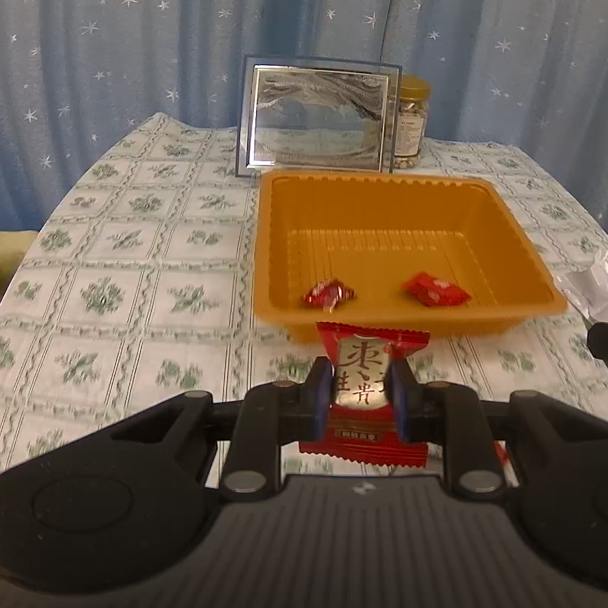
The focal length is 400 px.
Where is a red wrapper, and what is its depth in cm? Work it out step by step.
Location: (327, 294)
Edges: (309, 306), (344, 285)
Apparent span = √((344 - 309)² + (306 - 285)²) = 41 px
Actual span ≈ 3.9 cm
Distance = focal length × actual span / apparent span = 400 × 3.9 / 41 = 38.0 cm
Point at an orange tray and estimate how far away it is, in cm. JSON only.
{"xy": [366, 230], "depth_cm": 47.1}
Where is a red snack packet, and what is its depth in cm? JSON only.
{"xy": [360, 425], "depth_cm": 14.2}
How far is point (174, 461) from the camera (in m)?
0.061
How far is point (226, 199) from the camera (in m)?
0.495
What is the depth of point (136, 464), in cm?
5.8
